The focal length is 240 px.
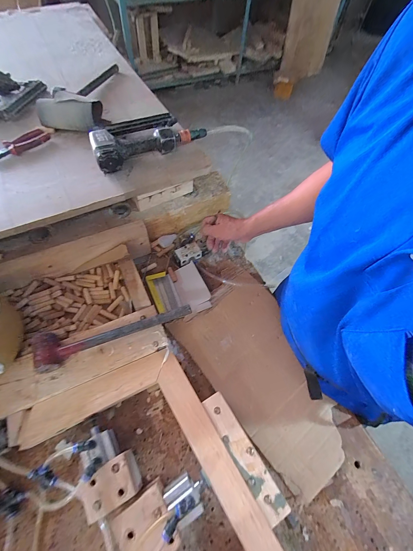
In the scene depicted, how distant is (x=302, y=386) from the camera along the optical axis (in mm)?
529

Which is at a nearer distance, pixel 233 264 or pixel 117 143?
pixel 117 143

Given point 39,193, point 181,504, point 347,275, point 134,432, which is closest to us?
point 347,275

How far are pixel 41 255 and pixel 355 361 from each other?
0.63 m

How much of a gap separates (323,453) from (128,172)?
73.2 centimetres

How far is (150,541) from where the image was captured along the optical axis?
335 millimetres

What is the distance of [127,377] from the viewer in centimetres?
46.8

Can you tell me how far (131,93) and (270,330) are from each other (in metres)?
0.85

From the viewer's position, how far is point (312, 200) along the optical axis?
51.1 centimetres

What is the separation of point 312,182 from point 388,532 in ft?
2.07

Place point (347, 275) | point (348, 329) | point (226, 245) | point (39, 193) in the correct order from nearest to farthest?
1. point (347, 275)
2. point (348, 329)
3. point (39, 193)
4. point (226, 245)

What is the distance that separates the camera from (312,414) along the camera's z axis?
0.50 metres

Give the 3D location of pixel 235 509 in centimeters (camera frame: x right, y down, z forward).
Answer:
(4.5, 37.6, 37.7)

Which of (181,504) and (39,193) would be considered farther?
(39,193)

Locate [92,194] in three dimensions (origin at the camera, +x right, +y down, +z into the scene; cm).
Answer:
(-25.8, -18.0, 53.7)

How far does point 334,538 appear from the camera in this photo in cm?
40.7

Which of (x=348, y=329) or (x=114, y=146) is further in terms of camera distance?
(x=114, y=146)

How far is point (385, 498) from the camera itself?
442mm

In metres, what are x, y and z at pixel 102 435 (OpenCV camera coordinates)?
(-0.187, 0.287, 0.410)

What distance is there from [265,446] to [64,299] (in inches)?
21.53

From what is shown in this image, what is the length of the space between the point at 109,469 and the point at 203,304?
368mm

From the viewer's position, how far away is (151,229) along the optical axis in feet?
2.16

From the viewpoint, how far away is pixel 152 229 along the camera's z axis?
662mm
